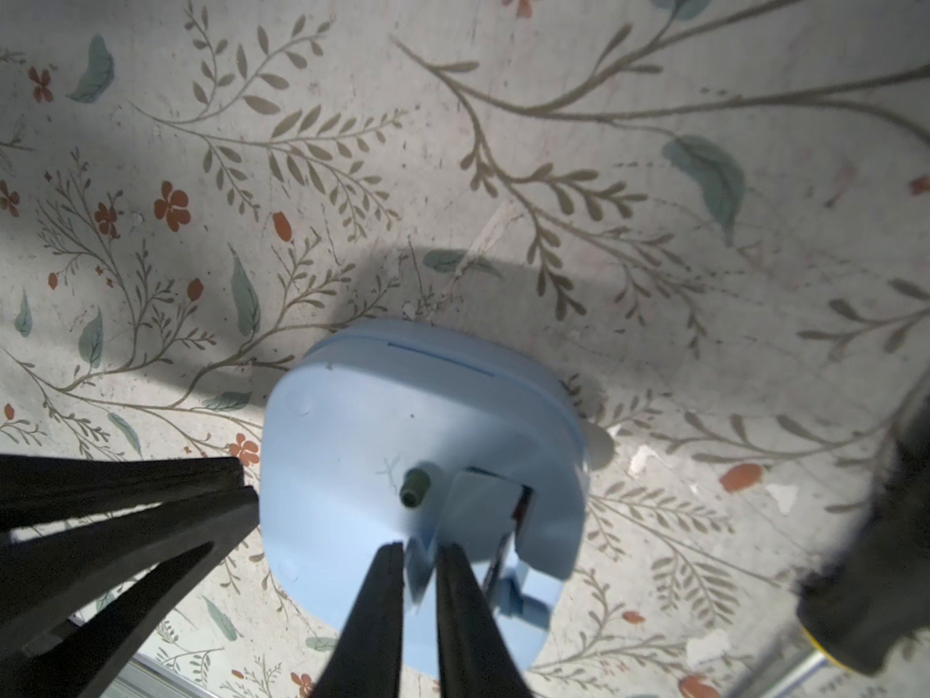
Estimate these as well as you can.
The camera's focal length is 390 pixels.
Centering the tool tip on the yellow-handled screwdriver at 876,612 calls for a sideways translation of 11.4 cm right.
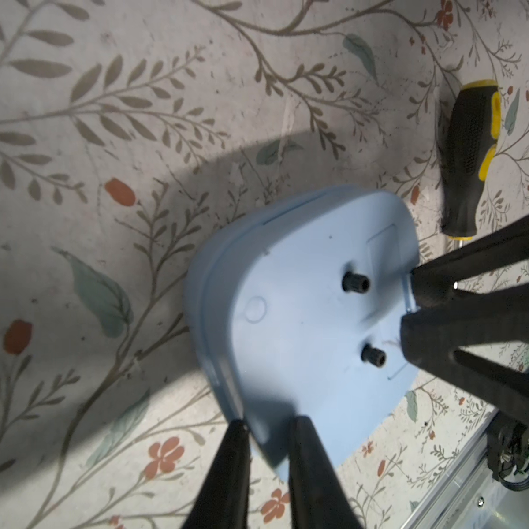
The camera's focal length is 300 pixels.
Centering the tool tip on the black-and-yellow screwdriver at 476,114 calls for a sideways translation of 11.4 cm right.
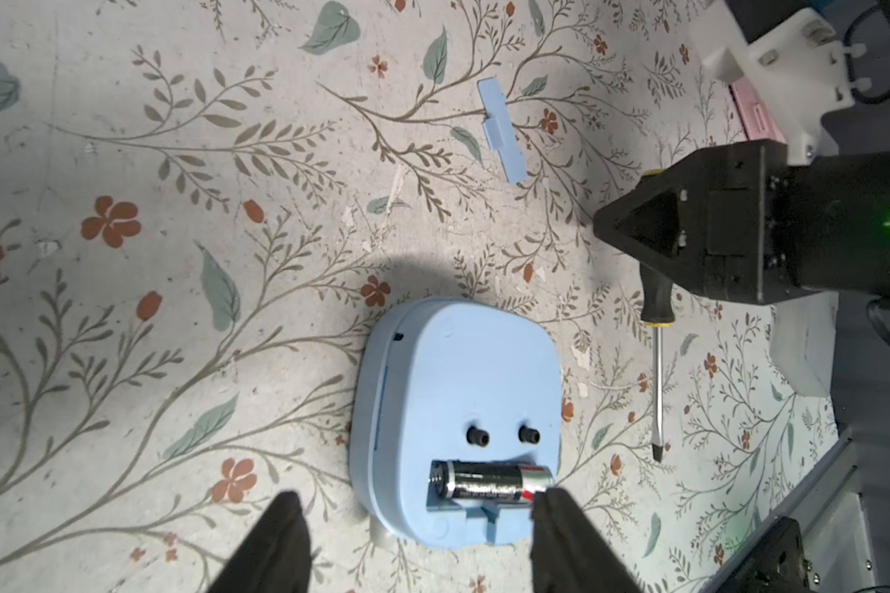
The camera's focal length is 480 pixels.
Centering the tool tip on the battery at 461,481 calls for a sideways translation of 1.8 cm right.
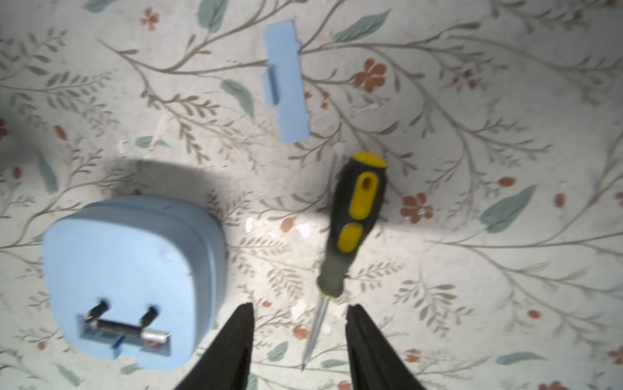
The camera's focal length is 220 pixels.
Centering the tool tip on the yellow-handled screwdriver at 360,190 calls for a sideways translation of 2.9 cm right.
